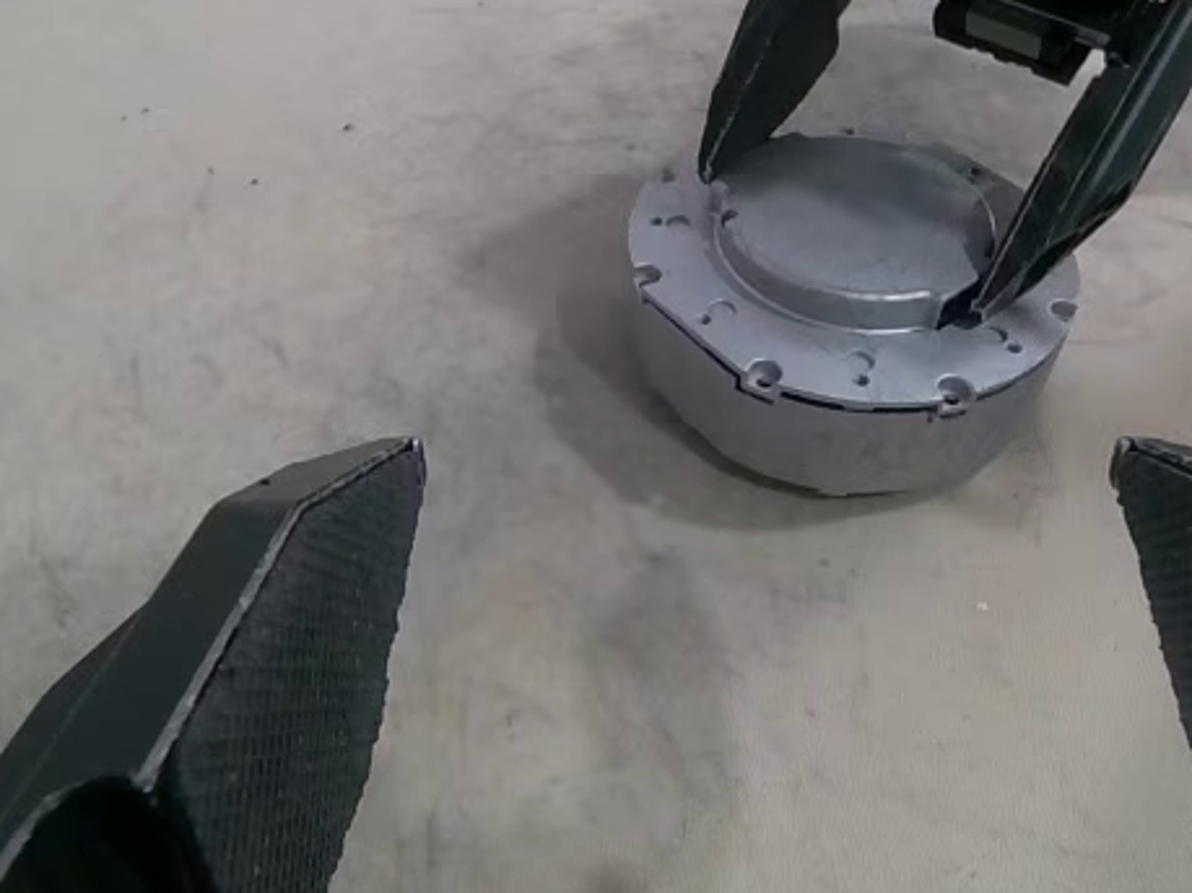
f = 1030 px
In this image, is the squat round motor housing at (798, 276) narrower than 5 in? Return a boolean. true
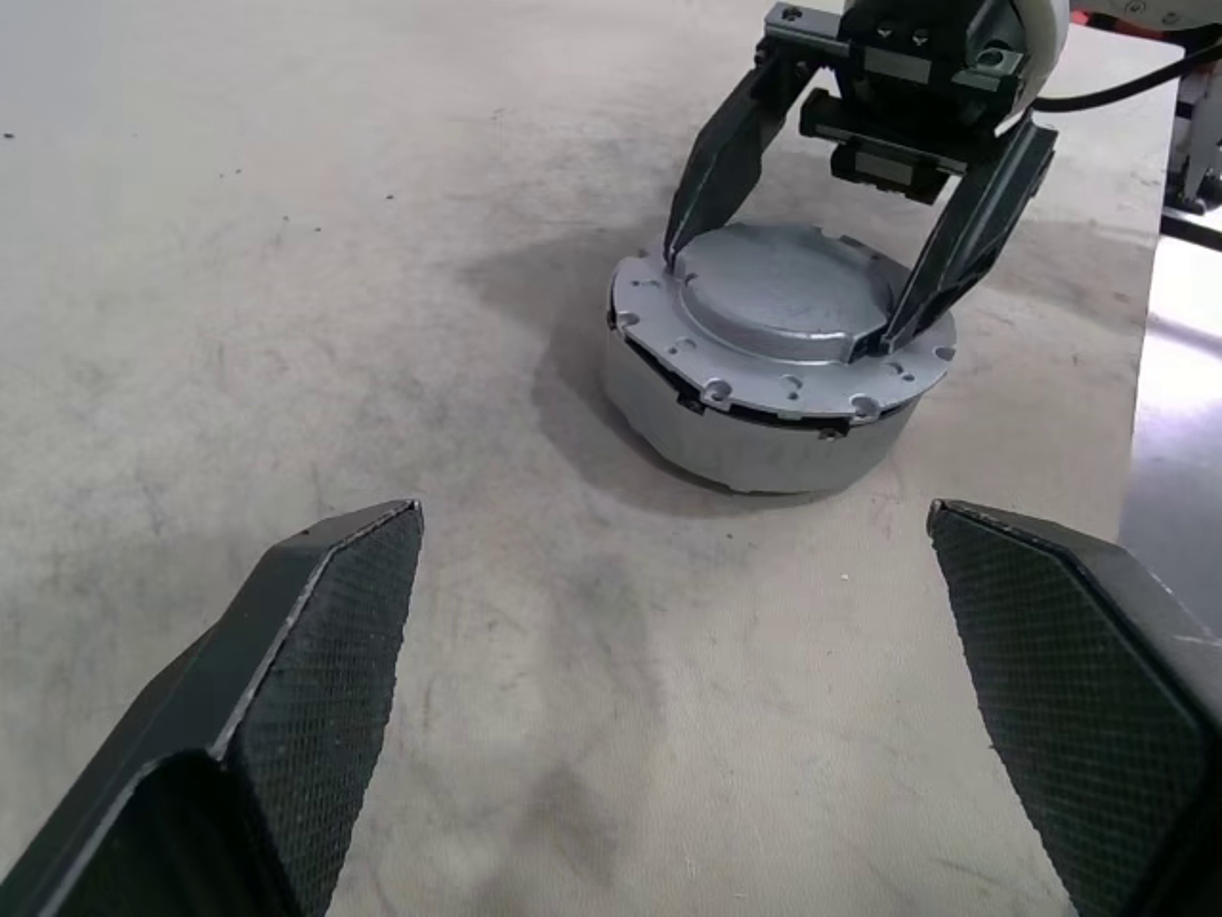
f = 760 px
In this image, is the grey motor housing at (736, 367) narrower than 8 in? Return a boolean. true
